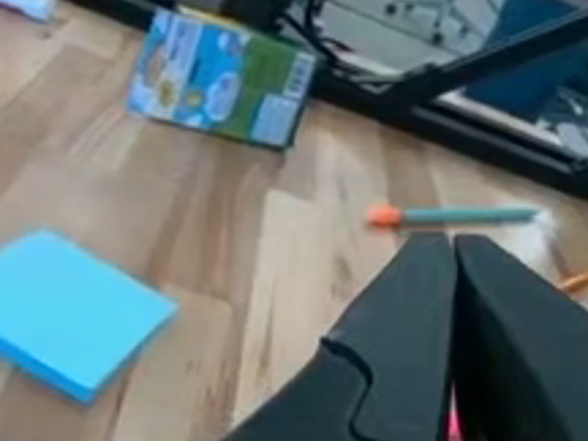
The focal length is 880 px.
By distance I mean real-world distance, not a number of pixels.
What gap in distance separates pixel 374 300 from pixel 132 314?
1.098ft

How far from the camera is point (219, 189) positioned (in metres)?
0.55

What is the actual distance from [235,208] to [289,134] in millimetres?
117

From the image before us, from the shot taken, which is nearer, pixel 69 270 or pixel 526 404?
pixel 526 404

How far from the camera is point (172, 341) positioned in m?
0.41

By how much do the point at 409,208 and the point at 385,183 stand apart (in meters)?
0.04

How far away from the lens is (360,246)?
558mm

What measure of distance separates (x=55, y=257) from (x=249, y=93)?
0.23m

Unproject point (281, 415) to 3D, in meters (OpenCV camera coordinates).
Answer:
(-0.001, 0.014, 0.066)

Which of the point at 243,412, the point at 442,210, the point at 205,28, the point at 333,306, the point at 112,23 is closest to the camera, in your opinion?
the point at 243,412

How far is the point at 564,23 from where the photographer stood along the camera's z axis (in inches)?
28.65

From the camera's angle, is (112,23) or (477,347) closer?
(477,347)

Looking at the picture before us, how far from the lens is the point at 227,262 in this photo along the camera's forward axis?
48.5 centimetres

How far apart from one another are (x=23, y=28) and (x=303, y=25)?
245 millimetres

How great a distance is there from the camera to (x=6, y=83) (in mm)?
573

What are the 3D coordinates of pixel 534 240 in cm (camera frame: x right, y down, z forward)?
(18.8, 1.6, 67.7)

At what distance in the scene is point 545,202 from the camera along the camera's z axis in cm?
76.2

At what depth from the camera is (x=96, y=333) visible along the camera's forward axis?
1.277 ft

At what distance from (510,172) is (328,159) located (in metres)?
0.21

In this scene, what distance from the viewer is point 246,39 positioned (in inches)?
23.50

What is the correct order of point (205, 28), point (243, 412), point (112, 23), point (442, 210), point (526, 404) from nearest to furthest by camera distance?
point (526, 404) < point (243, 412) < point (205, 28) < point (442, 210) < point (112, 23)

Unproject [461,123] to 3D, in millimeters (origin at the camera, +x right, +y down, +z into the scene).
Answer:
(159, -91, 820)

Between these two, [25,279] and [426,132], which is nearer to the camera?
[25,279]
